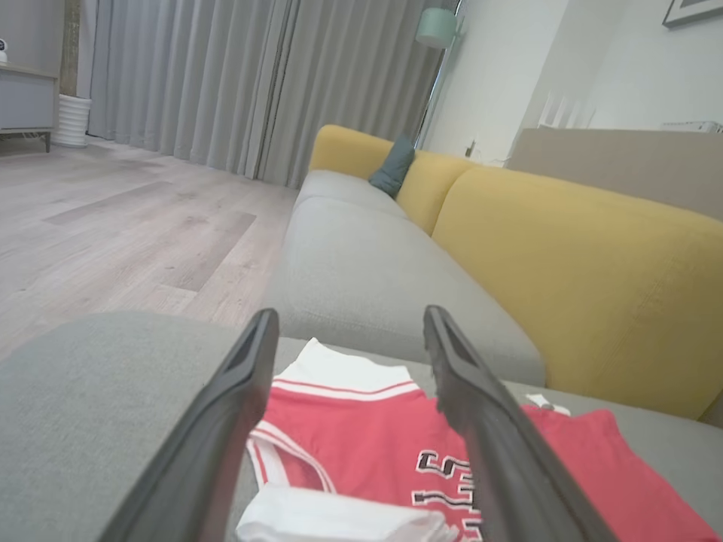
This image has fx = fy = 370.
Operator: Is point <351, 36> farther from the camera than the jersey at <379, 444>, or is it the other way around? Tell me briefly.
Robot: It would be point <351, 36>.
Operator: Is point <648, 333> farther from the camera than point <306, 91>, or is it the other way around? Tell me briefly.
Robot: It would be point <306, 91>.
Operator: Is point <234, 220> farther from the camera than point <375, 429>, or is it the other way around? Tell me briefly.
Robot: It would be point <234, 220>.
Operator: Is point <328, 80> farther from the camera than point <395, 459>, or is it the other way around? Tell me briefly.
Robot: It would be point <328, 80>.
